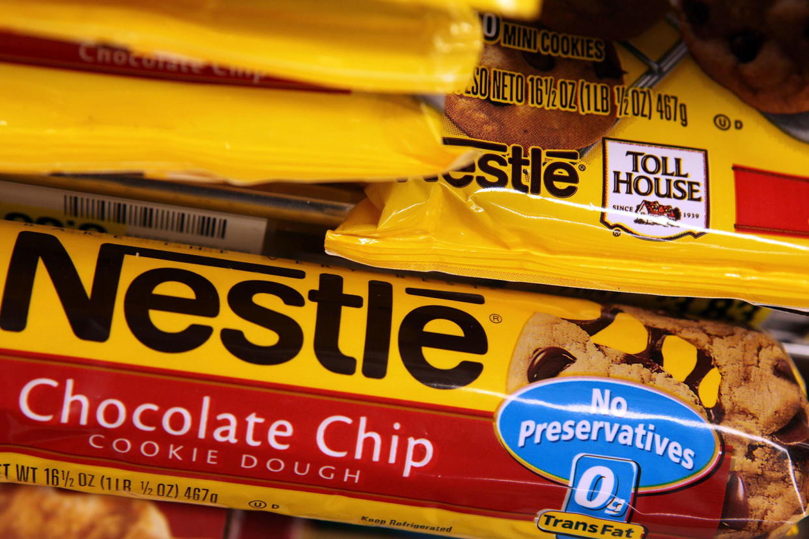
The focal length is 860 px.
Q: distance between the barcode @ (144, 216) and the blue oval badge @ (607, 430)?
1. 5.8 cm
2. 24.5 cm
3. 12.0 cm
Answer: 3
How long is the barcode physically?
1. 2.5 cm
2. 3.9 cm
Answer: 2
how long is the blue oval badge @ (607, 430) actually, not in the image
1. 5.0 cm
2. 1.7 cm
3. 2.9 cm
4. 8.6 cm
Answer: 1
